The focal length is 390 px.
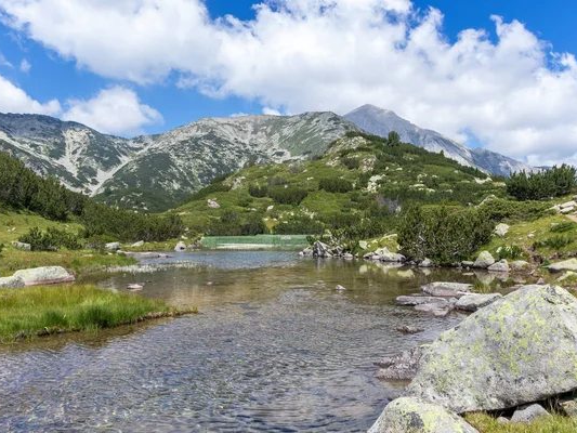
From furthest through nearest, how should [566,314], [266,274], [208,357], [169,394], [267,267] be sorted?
[267,267]
[266,274]
[208,357]
[169,394]
[566,314]

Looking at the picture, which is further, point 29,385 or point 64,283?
point 64,283

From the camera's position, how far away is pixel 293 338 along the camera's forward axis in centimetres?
2232

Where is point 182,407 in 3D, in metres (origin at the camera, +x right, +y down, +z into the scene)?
(-3.67, 6.61, 13.46)

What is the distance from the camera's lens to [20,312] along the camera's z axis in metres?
23.8

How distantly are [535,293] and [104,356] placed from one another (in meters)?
18.2

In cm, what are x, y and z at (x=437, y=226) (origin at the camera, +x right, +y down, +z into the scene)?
(2448, 172, 6484)

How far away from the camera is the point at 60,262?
55.8 metres

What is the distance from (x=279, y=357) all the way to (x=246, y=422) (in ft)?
21.3

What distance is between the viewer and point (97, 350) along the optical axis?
774 inches

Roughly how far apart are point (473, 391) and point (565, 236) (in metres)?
49.3

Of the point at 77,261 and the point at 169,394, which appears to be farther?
the point at 77,261

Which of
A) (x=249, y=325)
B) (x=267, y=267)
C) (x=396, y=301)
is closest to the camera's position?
(x=249, y=325)

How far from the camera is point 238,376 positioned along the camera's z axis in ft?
54.0

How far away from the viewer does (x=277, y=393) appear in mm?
14765

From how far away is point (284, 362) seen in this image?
718 inches

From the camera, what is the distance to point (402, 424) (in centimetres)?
858

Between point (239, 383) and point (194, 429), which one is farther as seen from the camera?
point (239, 383)

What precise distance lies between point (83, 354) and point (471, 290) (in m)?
31.7

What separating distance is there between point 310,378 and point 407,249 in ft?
188

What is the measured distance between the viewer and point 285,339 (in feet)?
72.4

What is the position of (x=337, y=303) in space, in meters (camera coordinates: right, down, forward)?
(4.07, 7.32, 32.93)

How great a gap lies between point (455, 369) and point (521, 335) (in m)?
2.11
